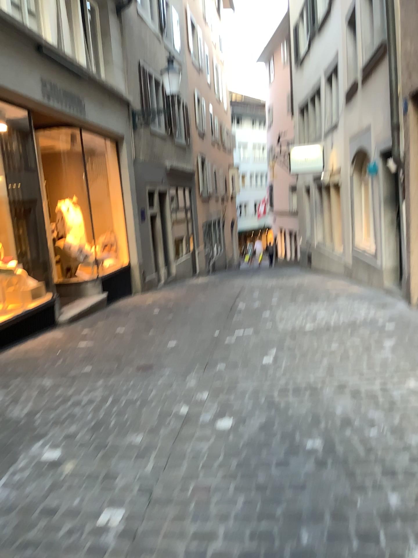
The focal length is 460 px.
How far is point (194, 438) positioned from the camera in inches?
118

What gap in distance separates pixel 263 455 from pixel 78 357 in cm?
269

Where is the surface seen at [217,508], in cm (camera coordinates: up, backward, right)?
(-112, -222, 5)

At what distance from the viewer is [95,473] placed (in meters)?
2.59

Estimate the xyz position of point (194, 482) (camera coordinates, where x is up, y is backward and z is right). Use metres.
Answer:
(-1.11, -2.47, -0.08)

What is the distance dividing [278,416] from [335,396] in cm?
54

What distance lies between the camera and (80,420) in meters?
3.32

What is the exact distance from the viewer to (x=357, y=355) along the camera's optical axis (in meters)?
4.48

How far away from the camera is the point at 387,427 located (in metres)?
2.91

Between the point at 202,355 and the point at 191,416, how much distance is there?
1.48 metres

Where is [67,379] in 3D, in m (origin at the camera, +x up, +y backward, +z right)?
(-0.96, -4.19, -1.27)

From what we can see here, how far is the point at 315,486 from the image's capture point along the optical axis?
234 centimetres

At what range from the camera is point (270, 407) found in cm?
339

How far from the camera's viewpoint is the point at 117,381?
4.10m

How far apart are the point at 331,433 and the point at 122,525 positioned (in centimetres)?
140

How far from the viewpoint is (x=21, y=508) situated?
228 cm

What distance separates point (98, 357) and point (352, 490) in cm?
312
